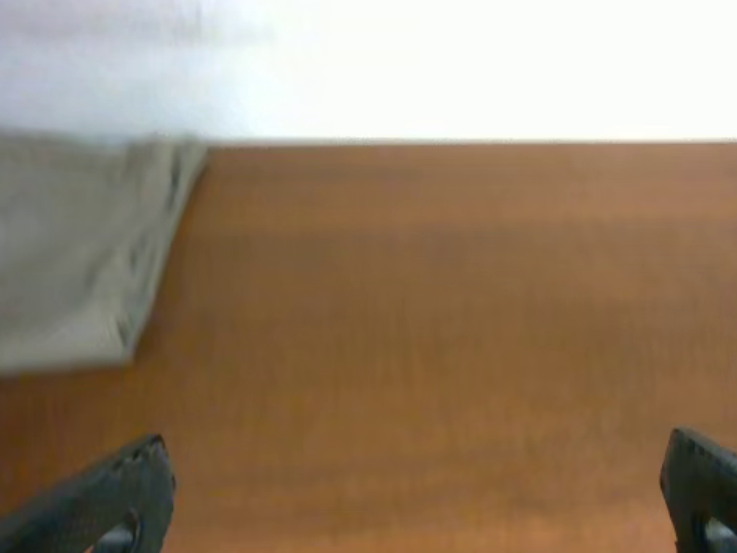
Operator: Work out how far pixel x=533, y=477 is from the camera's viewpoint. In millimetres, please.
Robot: 329 mm
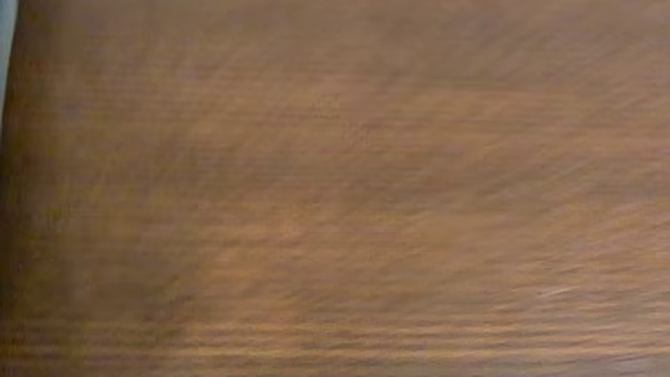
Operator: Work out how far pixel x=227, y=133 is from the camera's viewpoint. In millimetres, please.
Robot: 151 mm
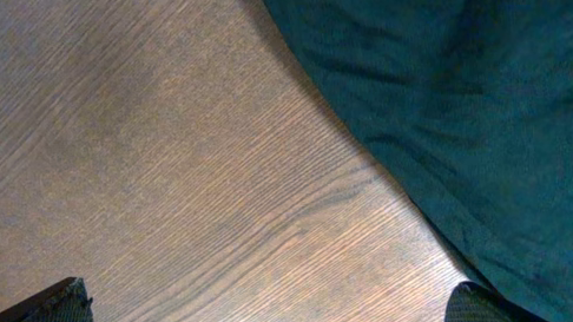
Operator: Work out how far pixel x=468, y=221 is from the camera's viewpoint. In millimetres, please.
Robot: 261 mm
